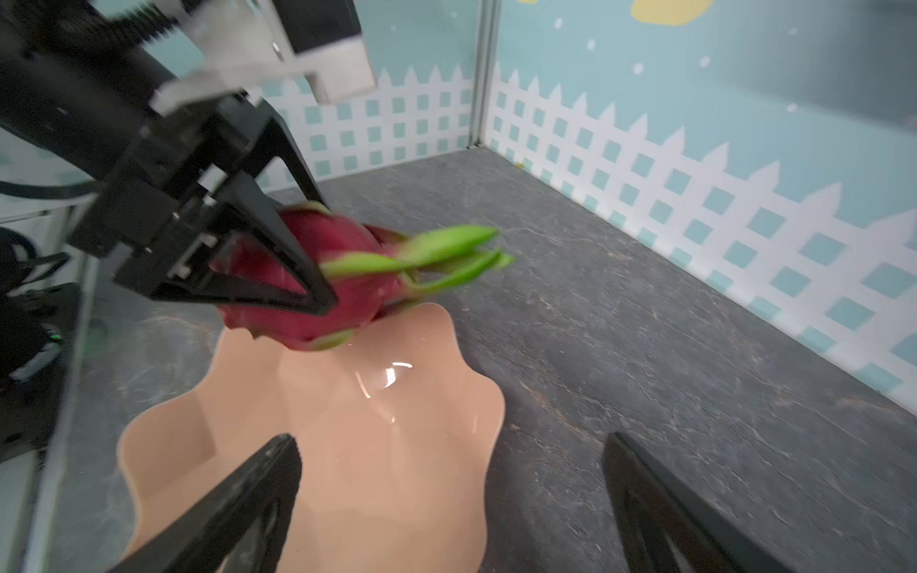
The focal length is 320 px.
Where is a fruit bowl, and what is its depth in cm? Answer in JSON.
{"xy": [389, 414], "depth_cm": 29.0}
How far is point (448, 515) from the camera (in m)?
0.215
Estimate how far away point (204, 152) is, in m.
0.152
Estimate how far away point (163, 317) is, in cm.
36.0
